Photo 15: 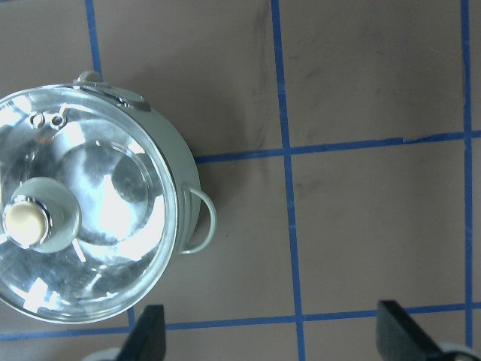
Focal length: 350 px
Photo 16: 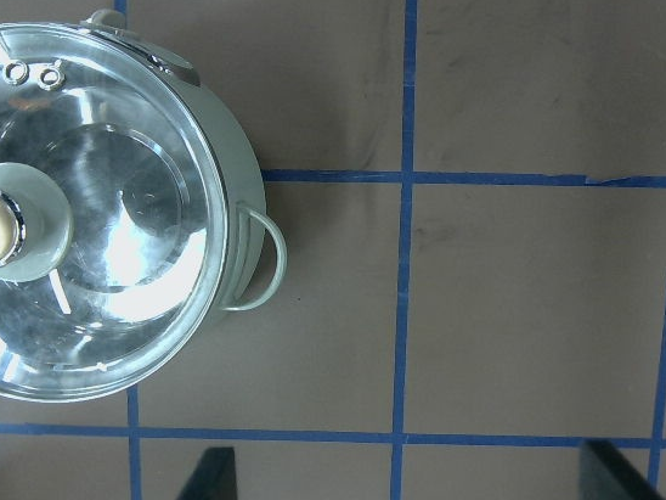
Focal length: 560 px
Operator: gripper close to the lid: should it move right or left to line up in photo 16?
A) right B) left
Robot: B
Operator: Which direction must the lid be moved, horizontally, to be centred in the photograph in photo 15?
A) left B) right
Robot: B
